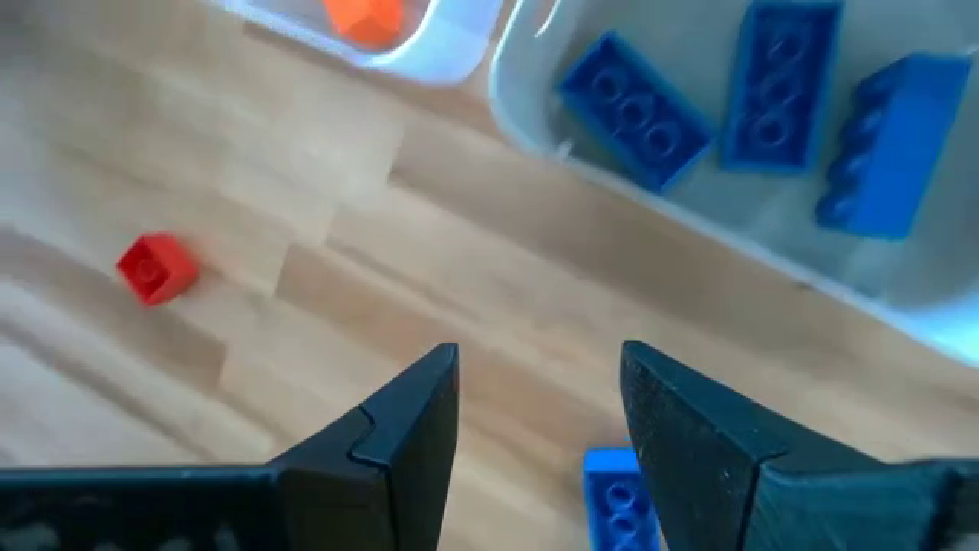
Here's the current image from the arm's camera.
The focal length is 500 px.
(1) If the camera image is displayed rotated a half-turn, which side, left or right, would the blue block at pixel (627, 104) be on relative to the blue brick at pixel (790, 31)?
(1) right (2) left
Solution: (1) right
(2) If the blue block at pixel (627, 104) is to end up where the blue brick at pixel (790, 31) is now, must it go left or right in the camera view?
(1) left (2) right
Solution: (2) right
